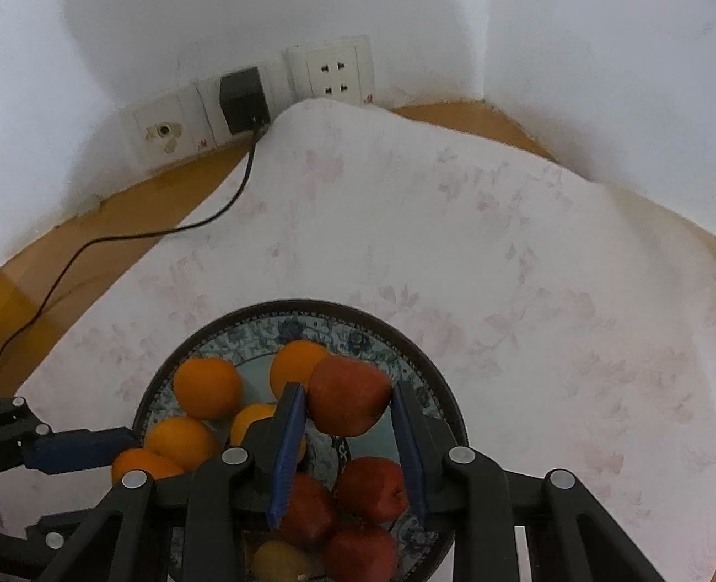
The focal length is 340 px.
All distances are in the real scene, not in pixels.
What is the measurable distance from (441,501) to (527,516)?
2.3cm

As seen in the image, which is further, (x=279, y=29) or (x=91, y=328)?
(x=279, y=29)

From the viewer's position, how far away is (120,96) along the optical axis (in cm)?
24.2

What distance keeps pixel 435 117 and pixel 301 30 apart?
0.178m

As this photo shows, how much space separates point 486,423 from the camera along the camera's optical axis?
0.521 ft

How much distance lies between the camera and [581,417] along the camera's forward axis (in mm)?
152

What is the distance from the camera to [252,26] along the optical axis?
0.240 m

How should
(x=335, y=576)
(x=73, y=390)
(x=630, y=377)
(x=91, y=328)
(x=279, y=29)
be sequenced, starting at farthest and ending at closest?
(x=279, y=29)
(x=91, y=328)
(x=73, y=390)
(x=630, y=377)
(x=335, y=576)

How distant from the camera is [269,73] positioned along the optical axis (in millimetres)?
284

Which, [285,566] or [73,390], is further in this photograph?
[73,390]

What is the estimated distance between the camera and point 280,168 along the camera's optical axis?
0.892 feet

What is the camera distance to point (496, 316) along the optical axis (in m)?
0.195

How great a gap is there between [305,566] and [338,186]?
0.816ft

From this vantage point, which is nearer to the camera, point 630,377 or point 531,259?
point 630,377

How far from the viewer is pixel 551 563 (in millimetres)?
43

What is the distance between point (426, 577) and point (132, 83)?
0.442m

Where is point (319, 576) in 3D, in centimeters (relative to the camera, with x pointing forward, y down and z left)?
(11.4, 13.1, 1.7)

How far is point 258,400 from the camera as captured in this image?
172mm

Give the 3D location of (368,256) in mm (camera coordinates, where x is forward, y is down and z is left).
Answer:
(227, -23, -7)

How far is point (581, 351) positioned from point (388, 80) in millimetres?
330

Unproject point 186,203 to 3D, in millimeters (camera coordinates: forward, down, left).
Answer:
(289, -86, 165)

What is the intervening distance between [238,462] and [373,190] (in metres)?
0.219

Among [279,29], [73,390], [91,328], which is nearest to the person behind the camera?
[73,390]
